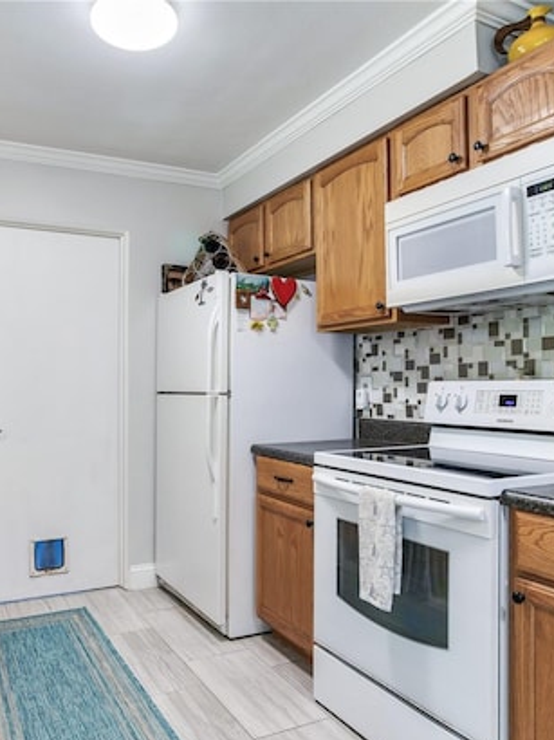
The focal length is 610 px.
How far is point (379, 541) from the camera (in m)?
1.82
